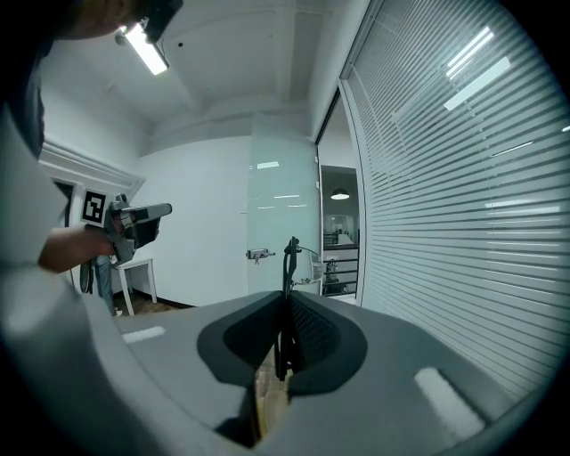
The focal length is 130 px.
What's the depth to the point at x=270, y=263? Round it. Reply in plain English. 1.1 m from the camera.
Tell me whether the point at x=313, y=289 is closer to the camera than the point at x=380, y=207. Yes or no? No
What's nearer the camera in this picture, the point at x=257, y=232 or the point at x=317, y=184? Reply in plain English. It's the point at x=257, y=232.
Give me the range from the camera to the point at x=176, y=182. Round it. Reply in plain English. The point at x=176, y=182 sits about 1.6 m away.
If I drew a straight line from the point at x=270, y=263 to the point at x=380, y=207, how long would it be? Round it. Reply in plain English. Looks like 0.9 m.
